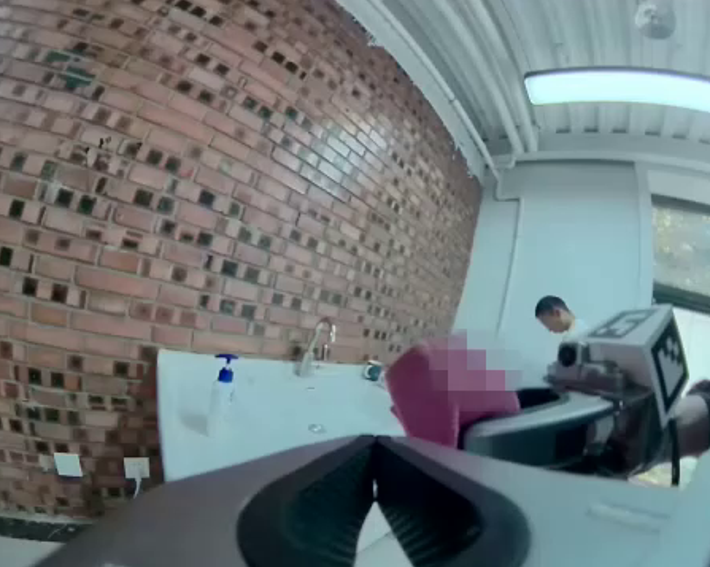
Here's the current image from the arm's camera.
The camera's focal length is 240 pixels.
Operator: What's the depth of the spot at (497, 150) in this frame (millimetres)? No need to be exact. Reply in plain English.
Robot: Close to 1962 millimeters.
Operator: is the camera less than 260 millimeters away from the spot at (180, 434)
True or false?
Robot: False
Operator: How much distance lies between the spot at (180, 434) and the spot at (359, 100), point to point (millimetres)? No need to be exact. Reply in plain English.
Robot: approx 1376 millimeters
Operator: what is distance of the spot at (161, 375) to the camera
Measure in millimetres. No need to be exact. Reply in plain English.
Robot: Around 506 millimeters.
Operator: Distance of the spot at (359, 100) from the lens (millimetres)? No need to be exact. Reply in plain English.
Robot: Looks like 1027 millimeters.
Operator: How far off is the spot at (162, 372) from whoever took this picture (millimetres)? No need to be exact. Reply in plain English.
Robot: Close to 526 millimeters.
